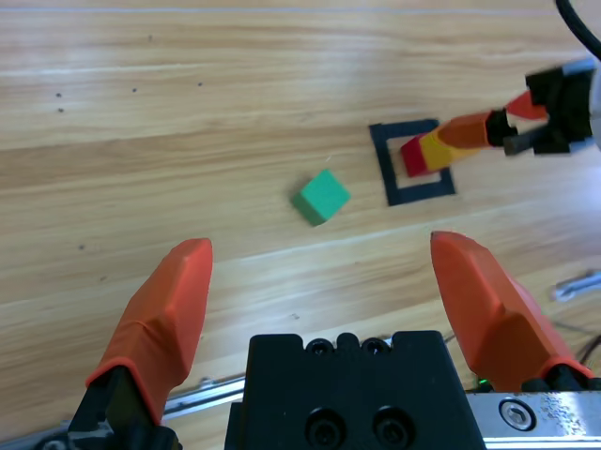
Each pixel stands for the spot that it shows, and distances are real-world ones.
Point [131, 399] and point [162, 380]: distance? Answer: 15 mm.
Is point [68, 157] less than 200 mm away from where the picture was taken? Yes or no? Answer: No.
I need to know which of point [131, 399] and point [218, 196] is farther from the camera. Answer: Point [218, 196].
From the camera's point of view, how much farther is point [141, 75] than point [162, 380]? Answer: 286 mm.
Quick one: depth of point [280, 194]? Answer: 403 mm.
